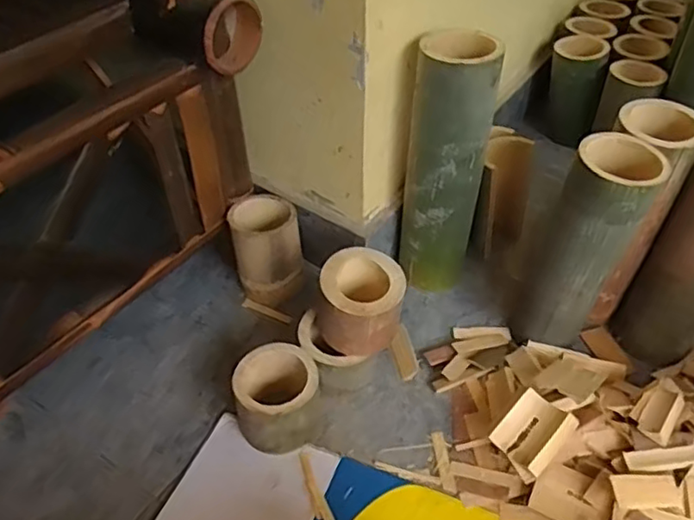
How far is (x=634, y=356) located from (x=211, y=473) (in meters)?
0.52

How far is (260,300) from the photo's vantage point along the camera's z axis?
2.599ft

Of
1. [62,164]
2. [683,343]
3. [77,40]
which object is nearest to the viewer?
[62,164]

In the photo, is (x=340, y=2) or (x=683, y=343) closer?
(x=340, y=2)

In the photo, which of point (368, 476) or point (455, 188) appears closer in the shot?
point (368, 476)

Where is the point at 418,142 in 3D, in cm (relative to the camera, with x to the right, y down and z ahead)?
(8.3, -13.7, 70.5)

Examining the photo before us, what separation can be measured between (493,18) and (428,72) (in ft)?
1.03

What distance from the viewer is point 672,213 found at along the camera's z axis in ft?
2.23

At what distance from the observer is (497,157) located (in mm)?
826

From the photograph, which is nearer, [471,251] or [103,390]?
[103,390]

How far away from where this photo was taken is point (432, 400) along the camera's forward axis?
70.9cm

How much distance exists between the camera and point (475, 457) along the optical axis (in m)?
0.65

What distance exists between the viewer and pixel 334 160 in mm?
745

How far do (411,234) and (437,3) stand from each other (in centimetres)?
28.6

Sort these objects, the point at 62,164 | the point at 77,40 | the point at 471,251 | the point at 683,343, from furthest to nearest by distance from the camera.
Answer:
1. the point at 471,251
2. the point at 683,343
3. the point at 77,40
4. the point at 62,164

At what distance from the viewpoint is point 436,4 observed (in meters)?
0.73

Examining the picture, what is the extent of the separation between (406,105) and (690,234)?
0.34 m

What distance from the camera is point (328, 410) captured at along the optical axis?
27.38 inches

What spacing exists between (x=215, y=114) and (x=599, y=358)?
53.5cm

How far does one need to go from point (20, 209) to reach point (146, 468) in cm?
29.7

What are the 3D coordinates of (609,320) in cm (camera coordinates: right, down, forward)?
(34.1, 7.9, 78.9)

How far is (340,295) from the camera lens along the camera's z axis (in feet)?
2.06

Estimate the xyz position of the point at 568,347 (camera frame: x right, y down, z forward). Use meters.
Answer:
(0.275, 0.109, 0.753)
